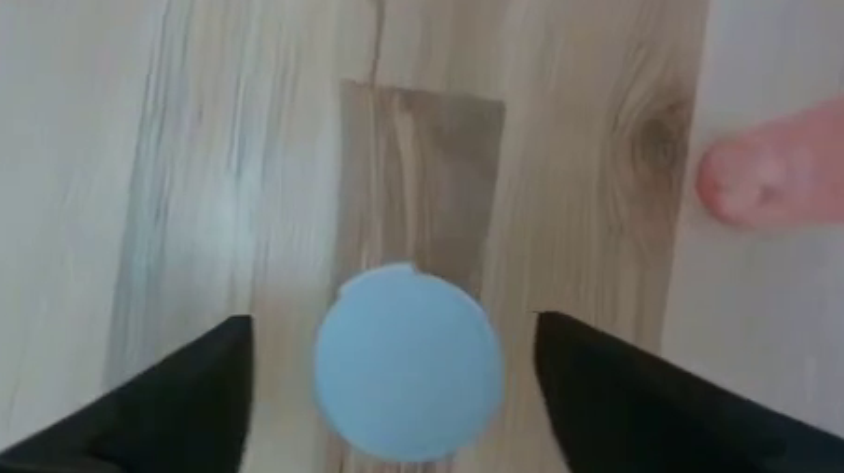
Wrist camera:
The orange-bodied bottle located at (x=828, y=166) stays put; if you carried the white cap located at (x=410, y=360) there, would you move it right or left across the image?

right

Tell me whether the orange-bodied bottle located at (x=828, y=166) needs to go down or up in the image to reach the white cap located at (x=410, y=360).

down

